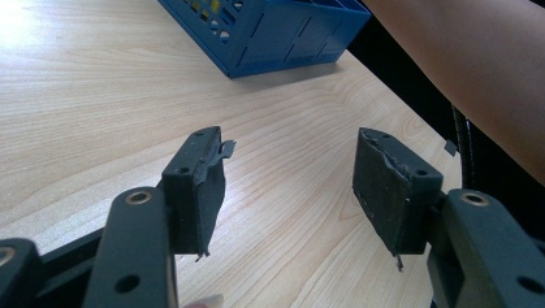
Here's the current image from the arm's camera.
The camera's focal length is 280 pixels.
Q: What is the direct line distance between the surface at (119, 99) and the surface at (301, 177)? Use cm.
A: 16.0 centimeters
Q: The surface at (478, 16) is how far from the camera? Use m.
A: 0.197 meters
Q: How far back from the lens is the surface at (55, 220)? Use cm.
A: 14.4 centimeters
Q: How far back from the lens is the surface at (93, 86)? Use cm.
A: 20.7 centimeters
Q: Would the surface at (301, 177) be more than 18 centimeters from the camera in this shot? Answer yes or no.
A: Yes
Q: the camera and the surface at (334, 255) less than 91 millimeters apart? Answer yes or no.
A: No
